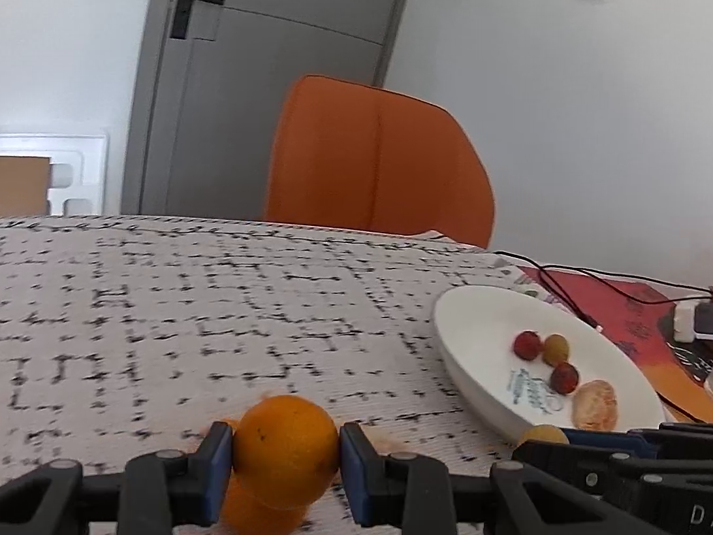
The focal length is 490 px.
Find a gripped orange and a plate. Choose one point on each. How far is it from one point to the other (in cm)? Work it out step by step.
Gripped orange: pixel (284, 447), depth ≈ 13.8 cm
Plate: pixel (480, 323), depth ≈ 37.6 cm
Difference across the image ≈ 16.1 cm
Depth difference = 37.6 - 13.8 = 23.8 cm
Distance = √(difference across the image² + depth difference²) = √(16.1² + 23.8²) = 28.7 cm
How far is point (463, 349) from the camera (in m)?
0.348
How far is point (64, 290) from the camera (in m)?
0.319
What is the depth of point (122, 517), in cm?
7.4
